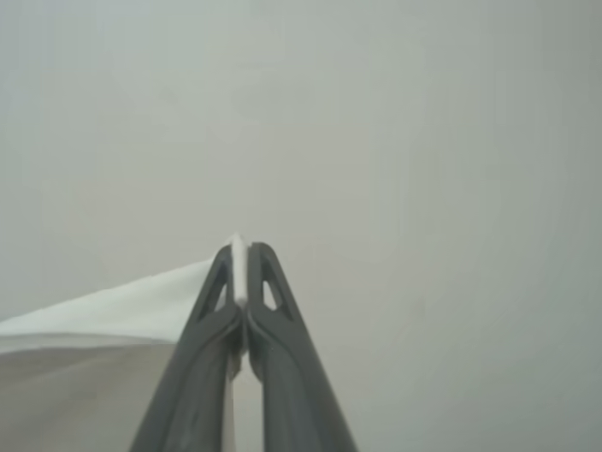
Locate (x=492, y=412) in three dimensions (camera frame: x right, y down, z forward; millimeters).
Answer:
(268, 262, 597)

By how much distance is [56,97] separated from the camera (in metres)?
0.538

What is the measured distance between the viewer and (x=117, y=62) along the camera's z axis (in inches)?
21.32

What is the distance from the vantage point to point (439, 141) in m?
0.587

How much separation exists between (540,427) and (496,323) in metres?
0.165

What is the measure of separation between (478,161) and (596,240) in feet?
0.643

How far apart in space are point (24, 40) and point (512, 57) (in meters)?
0.645

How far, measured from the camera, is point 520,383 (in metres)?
0.599

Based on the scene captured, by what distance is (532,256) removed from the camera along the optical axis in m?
0.596

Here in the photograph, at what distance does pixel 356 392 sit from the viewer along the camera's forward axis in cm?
58.5

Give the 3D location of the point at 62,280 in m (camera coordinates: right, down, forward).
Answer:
(-0.331, 0.075, 0.552)

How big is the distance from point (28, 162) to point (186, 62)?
25.6cm

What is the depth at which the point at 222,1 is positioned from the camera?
552mm

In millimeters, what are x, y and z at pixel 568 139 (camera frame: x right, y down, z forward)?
(357, -116, 595)

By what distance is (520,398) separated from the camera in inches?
23.57

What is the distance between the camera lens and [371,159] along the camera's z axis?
58.2 cm

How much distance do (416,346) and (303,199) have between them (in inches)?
10.12

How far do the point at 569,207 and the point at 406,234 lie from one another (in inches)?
8.72
